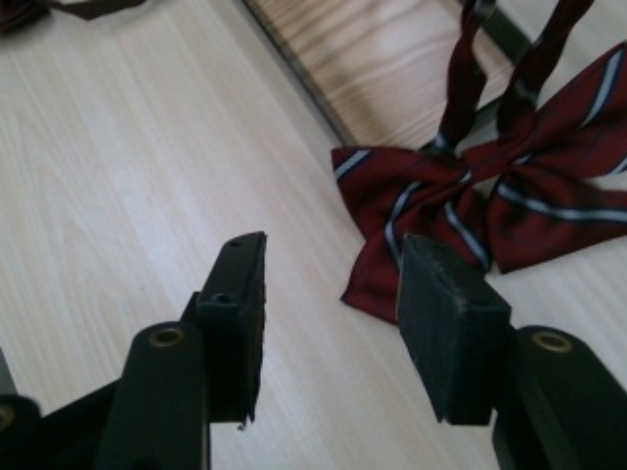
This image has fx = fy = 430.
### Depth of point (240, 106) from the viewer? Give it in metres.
0.246 metres.

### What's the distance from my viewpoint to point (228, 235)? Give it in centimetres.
23.6 centimetres.

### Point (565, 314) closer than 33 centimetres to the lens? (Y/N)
Y.

